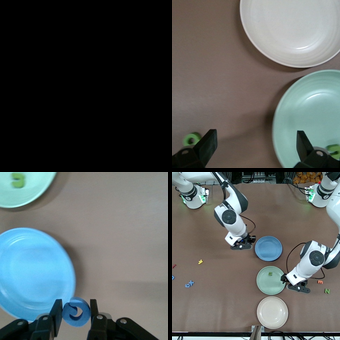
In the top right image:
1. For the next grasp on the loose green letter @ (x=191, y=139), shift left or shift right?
Left
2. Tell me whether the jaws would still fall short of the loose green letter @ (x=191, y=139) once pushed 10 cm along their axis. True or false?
False
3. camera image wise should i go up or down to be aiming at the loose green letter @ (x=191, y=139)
Down
